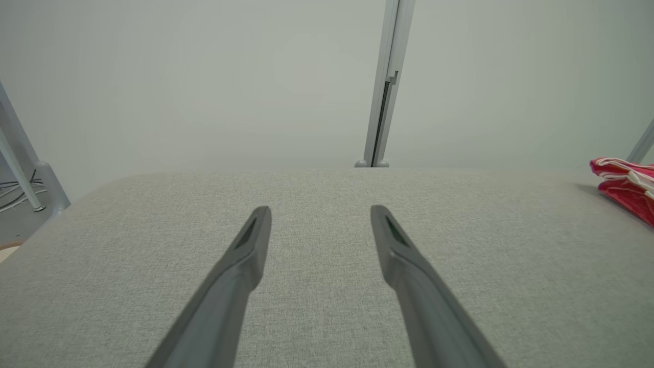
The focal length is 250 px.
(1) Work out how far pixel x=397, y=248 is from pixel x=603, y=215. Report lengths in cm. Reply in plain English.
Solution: Just about 49.5 cm.
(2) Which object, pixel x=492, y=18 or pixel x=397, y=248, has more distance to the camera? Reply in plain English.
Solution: Pixel x=492, y=18 is the farther one.
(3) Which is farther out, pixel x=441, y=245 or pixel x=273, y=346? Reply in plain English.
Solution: Pixel x=441, y=245, I'd say.
